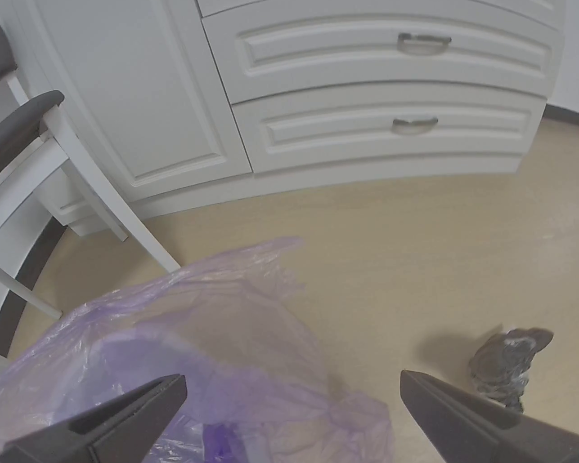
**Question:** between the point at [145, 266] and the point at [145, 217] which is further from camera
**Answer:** The point at [145, 217] is deeper.

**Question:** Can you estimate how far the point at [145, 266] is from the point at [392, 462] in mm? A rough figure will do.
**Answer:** I'd say 679 millimetres.

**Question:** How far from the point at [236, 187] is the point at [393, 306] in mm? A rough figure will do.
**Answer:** Looks like 492 millimetres.

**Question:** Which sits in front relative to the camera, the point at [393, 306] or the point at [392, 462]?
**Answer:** The point at [392, 462] sits closer.

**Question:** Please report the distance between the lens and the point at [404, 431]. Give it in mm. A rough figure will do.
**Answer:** Maybe 235 millimetres.

